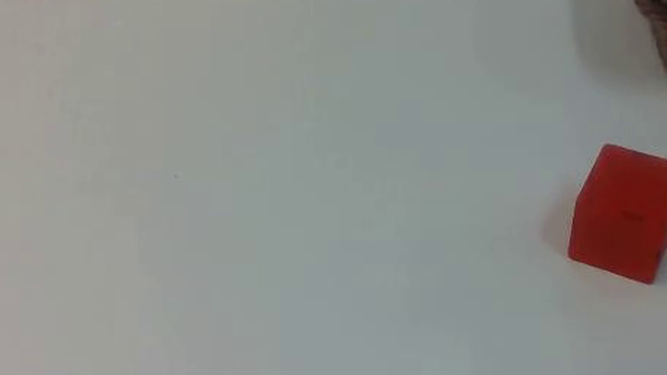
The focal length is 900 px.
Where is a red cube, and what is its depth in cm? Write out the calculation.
Location: (629, 200)
Edge pixels: (607, 269), (644, 154)
Size in pixels = √((644 − 607)² + (269 − 154)²) = 121 px
True size ≈ 6.6 cm
Distance from the camera = focal length × true size ÷ size in pixels = 900 × 6.6 ÷ 121 = 49.1 cm
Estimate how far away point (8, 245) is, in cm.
53.6
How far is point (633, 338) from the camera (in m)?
0.477
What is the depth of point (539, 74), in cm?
62.2
